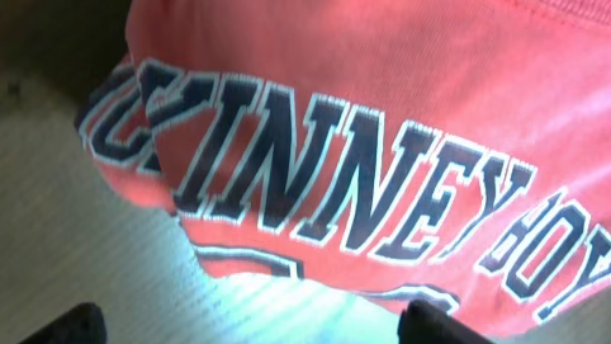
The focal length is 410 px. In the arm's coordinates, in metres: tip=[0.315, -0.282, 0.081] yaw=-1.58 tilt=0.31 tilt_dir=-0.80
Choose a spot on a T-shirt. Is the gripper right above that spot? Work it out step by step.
T-shirt: at (375, 105)
Going straight down, the gripper lands at: (225, 256)
Error right in the image: about 0.041 m
Error up in the image: about 0.047 m
Image right, in the arm's axes = (cos(yaw), sin(yaw)) = (cos(-1.58), sin(-1.58)) = (-0.009, -1.000)
Image up, in the arm's axes = (-sin(yaw), cos(yaw)) = (1.000, -0.009)
Move = error right * image right + error up * image up = 0.041 * (-0.009, -1.000) + 0.047 * (1.000, -0.009) = (0.047, -0.041) m
Target = tip + move = (0.315, -0.282) + (0.047, -0.041) = (0.362, -0.323) m
Distance to move = sqrt(0.047^2 + (-0.041)^2) = 0.062 m
Lined up (within 0.02 m)? 0.062 >= 0.02, so no
